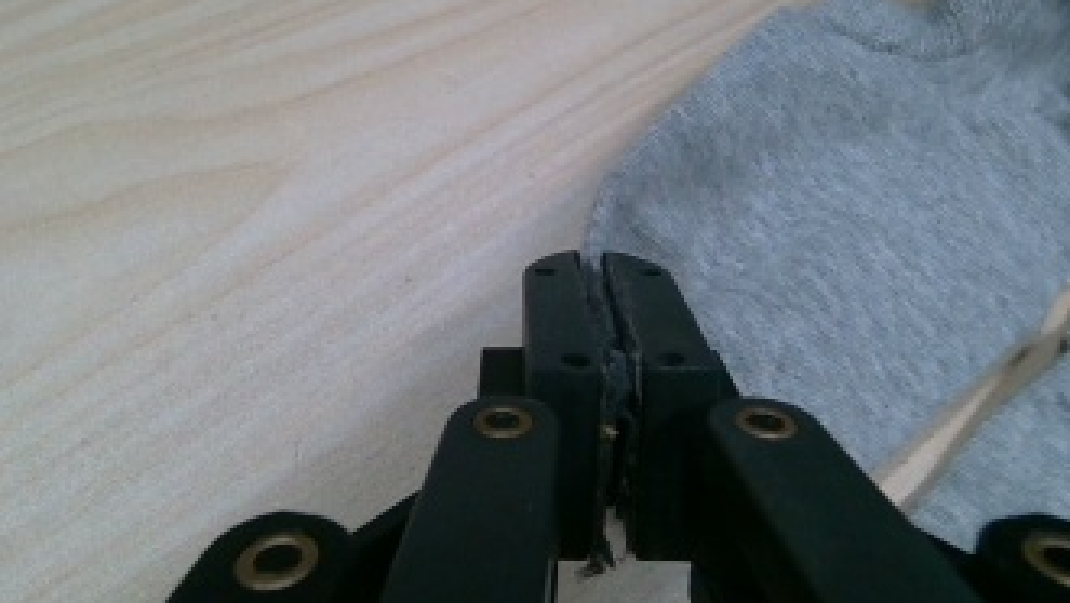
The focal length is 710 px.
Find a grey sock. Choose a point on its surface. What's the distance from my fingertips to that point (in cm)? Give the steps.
Where the fingertips would meet: at (591, 325), depth ≈ 11.4 cm
Grey sock: at (912, 157), depth ≈ 14.1 cm
Ahead = object depth - fingertip depth = 14.1 - 11.4 = 2.7 cm
Right of the fingertips ≈ 6.7 cm
Down from the fingertips ≈ -3.2 cm
Total distance = sqrt(ahead^2 + right^2 + down^2) = sqrt(2.7^2 + 6.7^2 + (-3.2)^2) = 7.9 cm
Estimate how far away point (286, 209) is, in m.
0.128
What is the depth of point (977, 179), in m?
0.140
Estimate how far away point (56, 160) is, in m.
0.127
